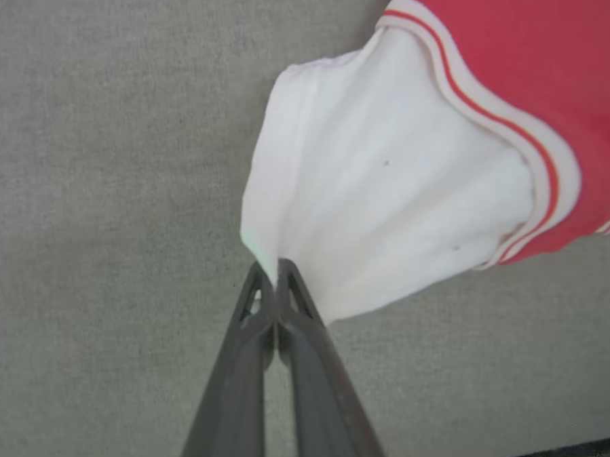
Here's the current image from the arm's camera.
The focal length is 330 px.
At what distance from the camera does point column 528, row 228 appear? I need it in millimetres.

160 mm.

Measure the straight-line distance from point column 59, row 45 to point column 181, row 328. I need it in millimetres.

166 mm.

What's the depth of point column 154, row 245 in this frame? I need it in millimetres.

160 mm.

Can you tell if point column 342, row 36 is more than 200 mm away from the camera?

No.

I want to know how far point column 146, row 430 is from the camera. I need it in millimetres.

164 mm.

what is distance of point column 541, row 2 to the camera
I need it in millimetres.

166 mm.

